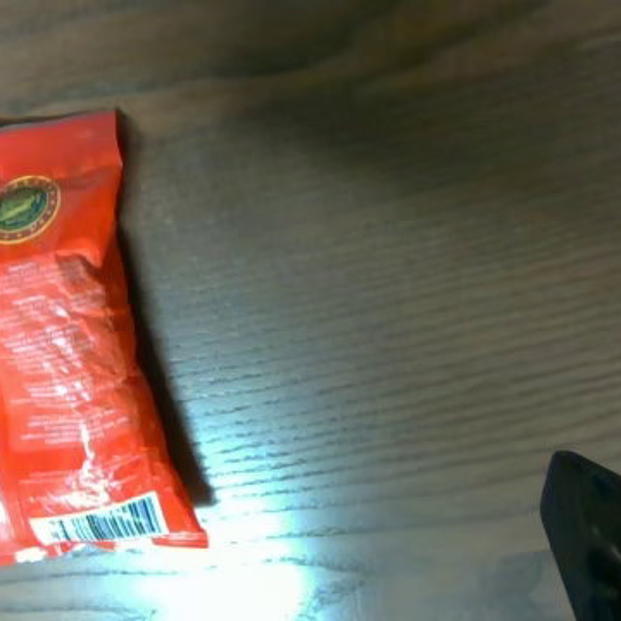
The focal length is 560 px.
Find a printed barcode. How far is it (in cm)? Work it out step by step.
Location: (126, 520)
Opposite edges: (38, 539), (161, 512)
Span in pixels = sqrt((161 - 38)^2 + (539 - 512)^2) = 126 px
Physical span ≈ 4.3 cm
Distance from the camera = focal length * physical span / span in pixels = 560 * 4.3 / 126 = 19.1 cm
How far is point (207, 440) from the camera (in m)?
0.216
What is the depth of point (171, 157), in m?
0.202
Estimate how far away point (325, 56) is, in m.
0.195
